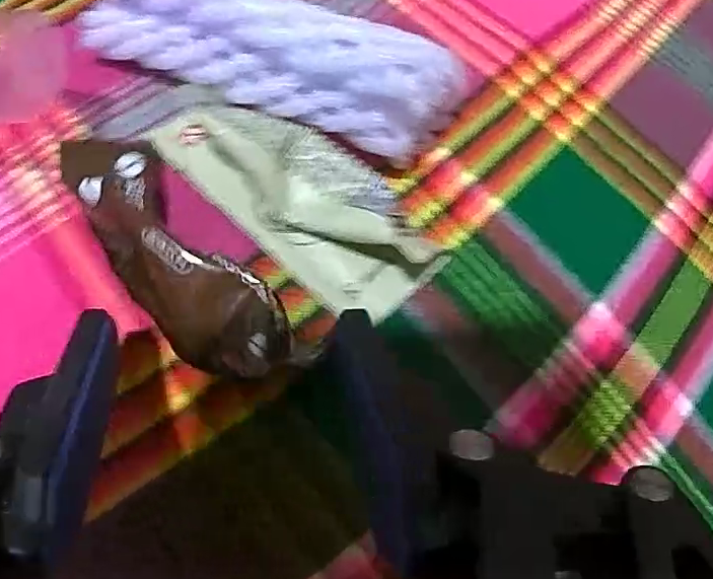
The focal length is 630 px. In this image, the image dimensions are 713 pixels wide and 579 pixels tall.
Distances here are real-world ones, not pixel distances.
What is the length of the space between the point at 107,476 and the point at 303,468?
4.3 cm

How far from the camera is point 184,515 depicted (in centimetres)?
12.4

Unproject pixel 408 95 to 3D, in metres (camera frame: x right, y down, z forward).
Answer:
(0.013, -0.045, 0.145)

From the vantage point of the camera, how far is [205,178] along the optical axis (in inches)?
6.25

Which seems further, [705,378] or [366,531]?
[705,378]

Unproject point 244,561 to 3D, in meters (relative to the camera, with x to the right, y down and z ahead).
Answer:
(-0.020, 0.058, 0.122)

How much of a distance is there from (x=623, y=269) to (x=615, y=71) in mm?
77

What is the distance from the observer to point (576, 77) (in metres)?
0.192

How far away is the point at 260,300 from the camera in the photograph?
0.124 meters

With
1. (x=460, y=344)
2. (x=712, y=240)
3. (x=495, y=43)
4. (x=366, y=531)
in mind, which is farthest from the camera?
(x=495, y=43)

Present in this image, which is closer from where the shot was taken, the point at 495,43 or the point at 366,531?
the point at 366,531

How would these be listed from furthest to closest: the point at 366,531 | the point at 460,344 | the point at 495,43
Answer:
the point at 495,43, the point at 460,344, the point at 366,531

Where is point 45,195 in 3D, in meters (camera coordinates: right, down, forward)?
(-0.084, -0.024, 0.153)

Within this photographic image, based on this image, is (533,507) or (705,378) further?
(705,378)

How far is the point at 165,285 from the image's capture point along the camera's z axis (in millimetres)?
123

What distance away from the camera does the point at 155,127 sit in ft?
0.545

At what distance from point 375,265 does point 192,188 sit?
52 millimetres

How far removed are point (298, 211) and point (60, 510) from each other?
0.312ft

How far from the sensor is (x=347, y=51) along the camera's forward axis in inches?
5.64

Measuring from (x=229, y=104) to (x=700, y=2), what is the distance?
0.684 ft

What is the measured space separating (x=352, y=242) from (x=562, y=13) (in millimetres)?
128

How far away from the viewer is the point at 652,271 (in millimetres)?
162

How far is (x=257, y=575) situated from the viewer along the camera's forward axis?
0.121m
